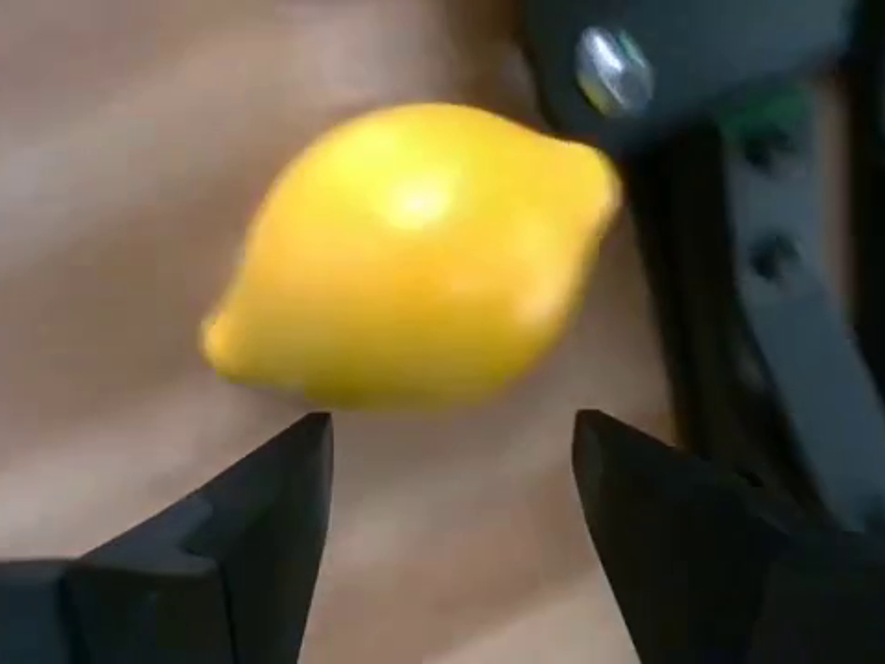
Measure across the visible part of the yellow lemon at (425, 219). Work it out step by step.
Actual size: about 4.8 cm
Opposite edges: (362, 408), (464, 107)
Size in pixels = sqrt((464 - 362)^2 + (408 - 107)^2) = 318 px
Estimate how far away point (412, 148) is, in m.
0.083
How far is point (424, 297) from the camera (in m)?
0.084
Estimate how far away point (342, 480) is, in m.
0.126
